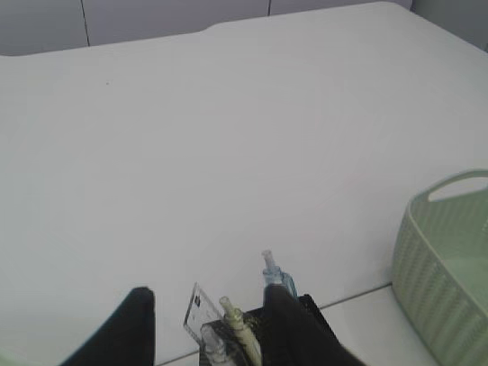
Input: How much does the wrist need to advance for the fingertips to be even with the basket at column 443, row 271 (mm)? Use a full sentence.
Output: In the gripper's forward direction, the gap from the tips to the basket at column 443, row 271 measures 172 mm.
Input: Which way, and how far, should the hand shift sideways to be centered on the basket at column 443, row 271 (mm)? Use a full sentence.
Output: The lateral move that lines the hand up with the basket at column 443, row 271 is 165 mm right.
